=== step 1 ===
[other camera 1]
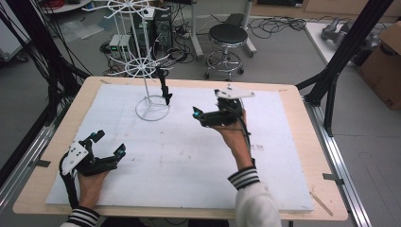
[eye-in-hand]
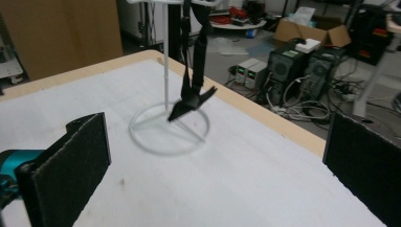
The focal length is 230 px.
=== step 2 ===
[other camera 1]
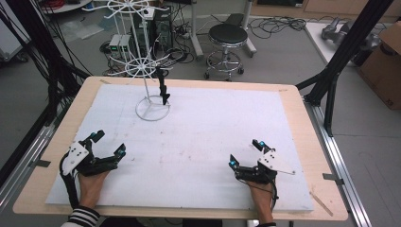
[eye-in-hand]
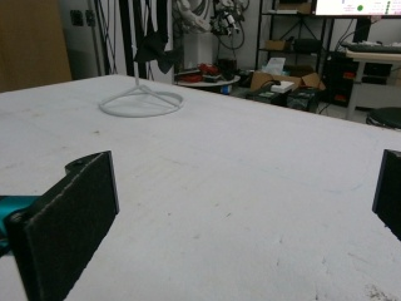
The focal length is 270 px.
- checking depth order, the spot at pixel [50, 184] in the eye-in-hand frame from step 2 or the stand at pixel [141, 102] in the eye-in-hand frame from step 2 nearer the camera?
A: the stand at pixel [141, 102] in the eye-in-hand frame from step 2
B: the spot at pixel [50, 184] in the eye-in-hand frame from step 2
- B
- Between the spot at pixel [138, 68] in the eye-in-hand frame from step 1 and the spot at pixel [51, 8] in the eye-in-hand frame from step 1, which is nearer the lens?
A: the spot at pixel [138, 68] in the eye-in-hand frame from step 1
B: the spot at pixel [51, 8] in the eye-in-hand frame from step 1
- A
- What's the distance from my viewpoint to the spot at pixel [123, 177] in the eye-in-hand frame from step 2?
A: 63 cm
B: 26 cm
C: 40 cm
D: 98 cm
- B
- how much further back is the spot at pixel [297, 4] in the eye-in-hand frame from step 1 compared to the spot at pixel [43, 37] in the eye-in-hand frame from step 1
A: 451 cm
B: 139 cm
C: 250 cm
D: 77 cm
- B
